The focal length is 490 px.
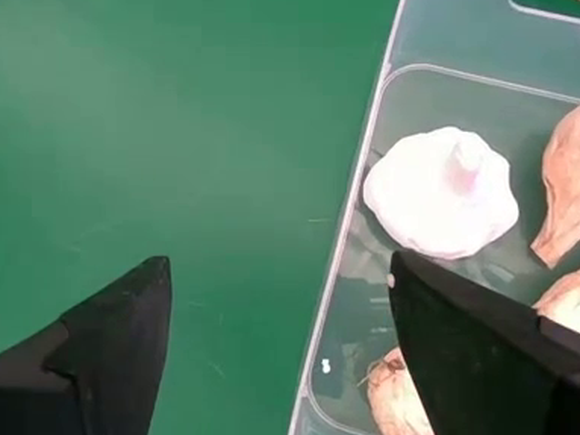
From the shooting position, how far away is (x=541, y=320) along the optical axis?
8.0 cm

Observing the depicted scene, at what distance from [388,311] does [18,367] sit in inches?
7.29

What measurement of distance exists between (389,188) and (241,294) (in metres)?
0.080

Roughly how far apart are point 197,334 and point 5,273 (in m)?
0.098

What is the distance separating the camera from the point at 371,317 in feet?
0.736

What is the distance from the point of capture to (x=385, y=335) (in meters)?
0.224

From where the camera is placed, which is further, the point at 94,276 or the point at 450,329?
the point at 94,276

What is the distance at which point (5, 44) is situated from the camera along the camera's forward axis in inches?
9.20

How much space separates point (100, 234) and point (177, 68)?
0.089m

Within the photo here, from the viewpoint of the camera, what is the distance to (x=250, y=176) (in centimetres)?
23.0

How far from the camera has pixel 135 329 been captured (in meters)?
0.077

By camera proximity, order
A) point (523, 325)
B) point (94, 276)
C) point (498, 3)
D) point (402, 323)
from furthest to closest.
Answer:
point (94, 276) → point (498, 3) → point (402, 323) → point (523, 325)

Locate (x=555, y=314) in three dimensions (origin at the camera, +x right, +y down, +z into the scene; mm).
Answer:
(98, 36, 200)

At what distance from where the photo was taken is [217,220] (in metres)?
0.227

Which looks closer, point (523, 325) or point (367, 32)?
point (523, 325)

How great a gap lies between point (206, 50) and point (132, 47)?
0.124ft

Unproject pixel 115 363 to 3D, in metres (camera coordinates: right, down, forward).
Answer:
(-0.025, 0.021, 0.068)

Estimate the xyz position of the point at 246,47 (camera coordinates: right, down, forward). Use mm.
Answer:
(-22, -83, 237)

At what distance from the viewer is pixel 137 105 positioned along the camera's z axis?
0.232m

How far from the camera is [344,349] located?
22.3cm

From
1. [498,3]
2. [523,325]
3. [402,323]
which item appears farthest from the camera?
[498,3]

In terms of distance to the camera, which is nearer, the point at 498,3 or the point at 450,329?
the point at 450,329

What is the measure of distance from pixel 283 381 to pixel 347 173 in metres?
0.097
